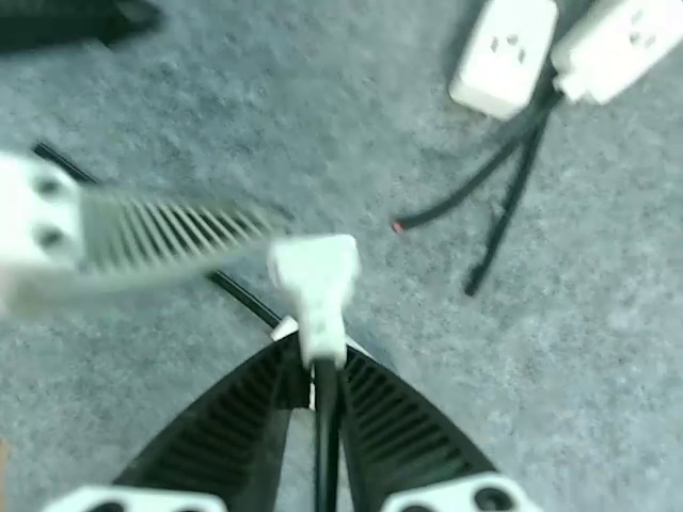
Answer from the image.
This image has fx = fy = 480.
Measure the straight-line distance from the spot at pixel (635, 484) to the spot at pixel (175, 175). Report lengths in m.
0.239 metres
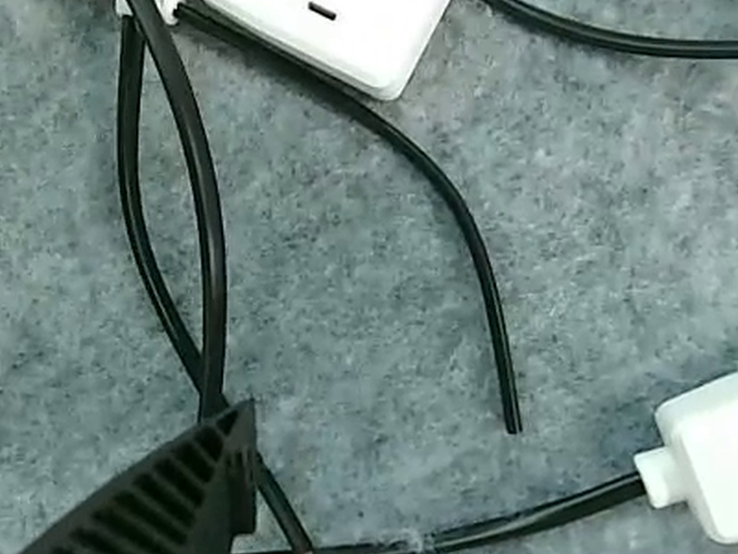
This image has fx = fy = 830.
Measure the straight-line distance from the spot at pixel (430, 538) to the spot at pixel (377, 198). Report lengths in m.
0.079 metres
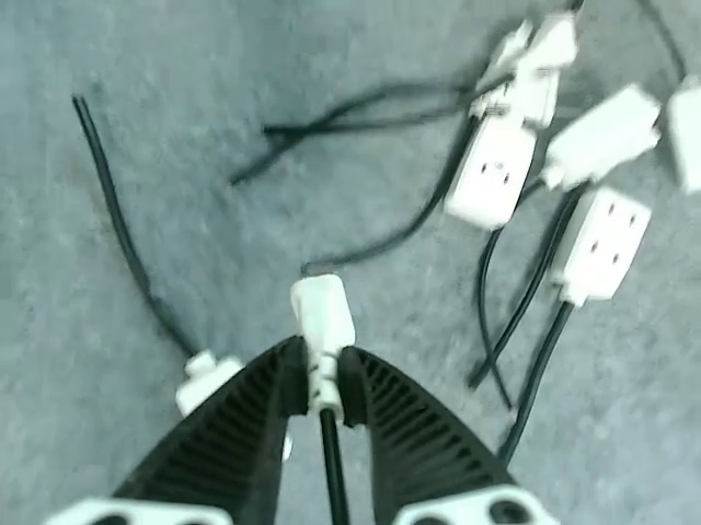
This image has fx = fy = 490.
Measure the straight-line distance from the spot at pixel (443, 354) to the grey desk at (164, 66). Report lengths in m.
0.190 metres
